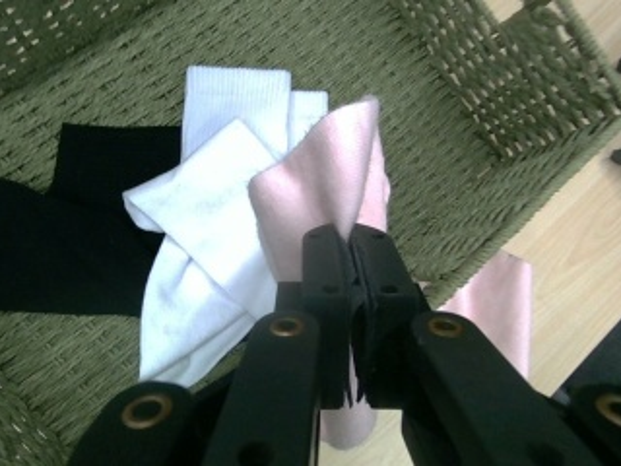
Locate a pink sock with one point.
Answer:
(328, 183)

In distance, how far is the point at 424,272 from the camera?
0.246 metres

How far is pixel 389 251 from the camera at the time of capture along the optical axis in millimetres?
98

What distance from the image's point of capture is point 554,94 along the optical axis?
26.6 cm

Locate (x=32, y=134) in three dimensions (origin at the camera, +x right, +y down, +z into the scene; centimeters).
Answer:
(-17.6, -6.2, 26.2)

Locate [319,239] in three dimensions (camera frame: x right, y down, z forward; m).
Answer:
(0.002, 0.002, 0.106)

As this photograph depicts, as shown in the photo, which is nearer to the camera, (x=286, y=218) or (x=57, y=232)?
(x=286, y=218)

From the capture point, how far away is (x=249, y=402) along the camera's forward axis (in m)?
0.054

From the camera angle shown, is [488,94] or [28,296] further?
[488,94]

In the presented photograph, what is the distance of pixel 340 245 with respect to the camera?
10.8 centimetres

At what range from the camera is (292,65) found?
0.308 m

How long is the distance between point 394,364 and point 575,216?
0.360m

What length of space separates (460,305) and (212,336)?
0.193 m

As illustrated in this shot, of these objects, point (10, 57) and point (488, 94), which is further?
point (488, 94)

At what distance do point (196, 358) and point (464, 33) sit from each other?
0.932 feet

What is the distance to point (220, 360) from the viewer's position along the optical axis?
284mm

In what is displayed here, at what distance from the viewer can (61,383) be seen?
259 millimetres

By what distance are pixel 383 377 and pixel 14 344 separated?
26.3 cm
